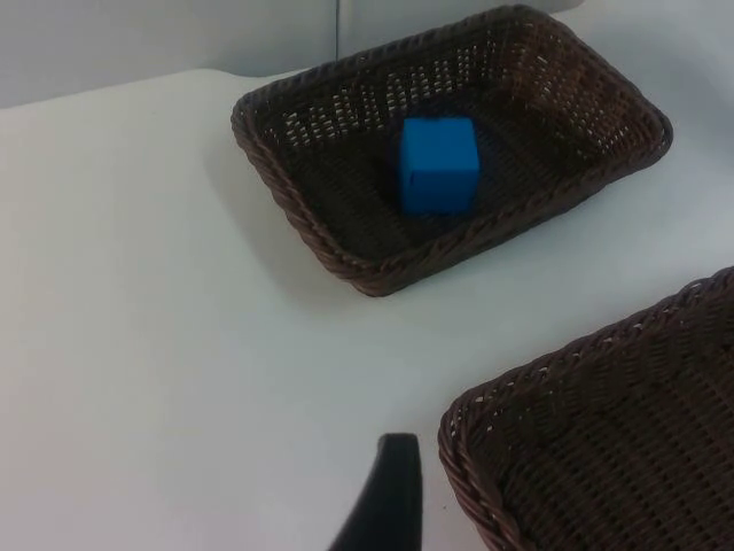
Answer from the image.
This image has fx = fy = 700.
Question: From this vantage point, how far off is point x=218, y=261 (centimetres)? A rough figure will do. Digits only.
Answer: 52

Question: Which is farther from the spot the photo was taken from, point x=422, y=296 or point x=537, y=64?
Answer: point x=537, y=64

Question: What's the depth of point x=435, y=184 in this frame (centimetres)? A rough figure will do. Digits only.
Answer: 50

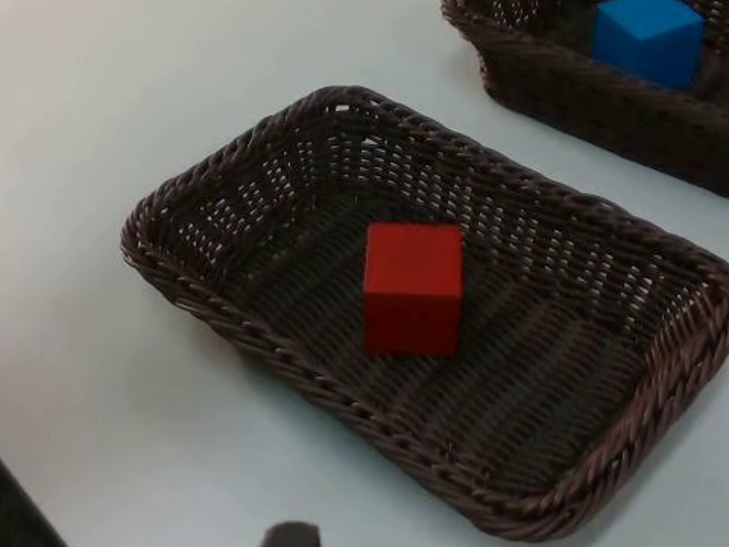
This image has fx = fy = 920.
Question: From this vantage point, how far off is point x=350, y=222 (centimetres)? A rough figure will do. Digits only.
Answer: 57

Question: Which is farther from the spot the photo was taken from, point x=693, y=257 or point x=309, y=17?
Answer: point x=309, y=17

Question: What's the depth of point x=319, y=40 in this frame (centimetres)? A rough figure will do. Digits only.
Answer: 75

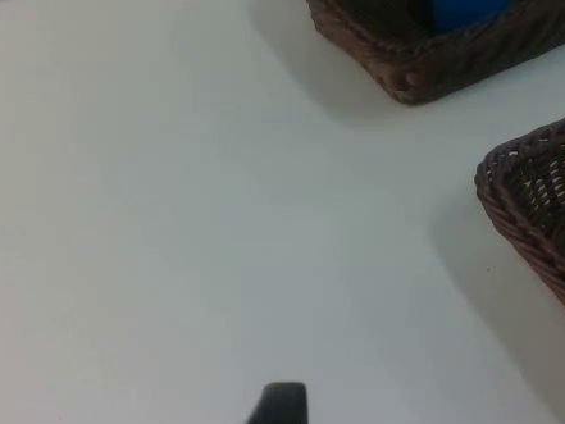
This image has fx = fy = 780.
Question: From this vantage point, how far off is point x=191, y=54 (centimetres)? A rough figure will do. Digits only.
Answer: 65

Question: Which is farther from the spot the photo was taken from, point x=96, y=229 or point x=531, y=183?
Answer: point x=96, y=229

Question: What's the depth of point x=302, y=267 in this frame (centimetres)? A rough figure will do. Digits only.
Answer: 50

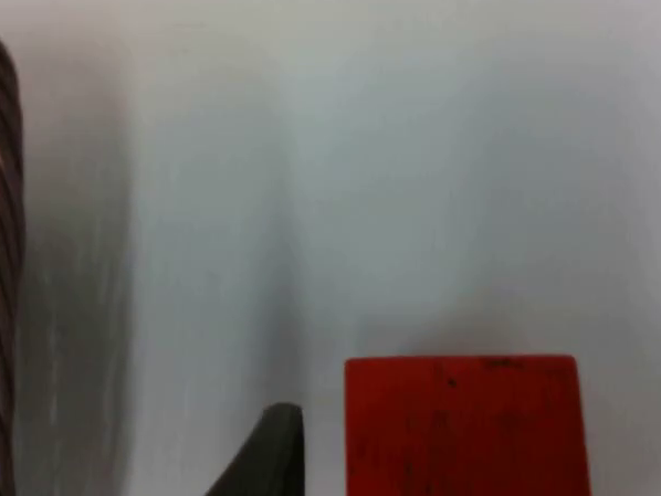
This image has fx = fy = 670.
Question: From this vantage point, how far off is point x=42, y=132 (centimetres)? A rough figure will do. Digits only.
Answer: 24

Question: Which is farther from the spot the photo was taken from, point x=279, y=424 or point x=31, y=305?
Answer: point x=31, y=305

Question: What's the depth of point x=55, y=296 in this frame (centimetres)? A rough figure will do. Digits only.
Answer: 22

